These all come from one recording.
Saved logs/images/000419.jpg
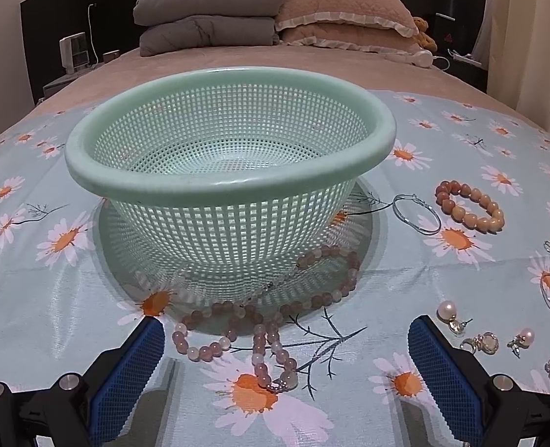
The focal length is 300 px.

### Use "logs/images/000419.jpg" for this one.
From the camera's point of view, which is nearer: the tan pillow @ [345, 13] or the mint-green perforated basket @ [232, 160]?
mint-green perforated basket

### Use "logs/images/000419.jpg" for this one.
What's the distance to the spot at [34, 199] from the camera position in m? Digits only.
0.233

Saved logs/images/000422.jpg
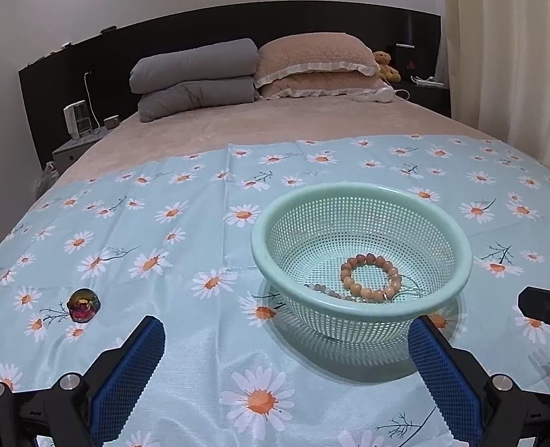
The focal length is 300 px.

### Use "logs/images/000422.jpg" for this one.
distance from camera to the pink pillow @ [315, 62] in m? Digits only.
1.364

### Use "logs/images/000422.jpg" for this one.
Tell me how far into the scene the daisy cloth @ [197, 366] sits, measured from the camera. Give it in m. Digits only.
0.240

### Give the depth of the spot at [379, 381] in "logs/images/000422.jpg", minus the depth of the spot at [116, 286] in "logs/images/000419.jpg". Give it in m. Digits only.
0.055

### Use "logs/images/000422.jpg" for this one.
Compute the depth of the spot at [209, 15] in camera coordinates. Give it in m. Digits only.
1.475

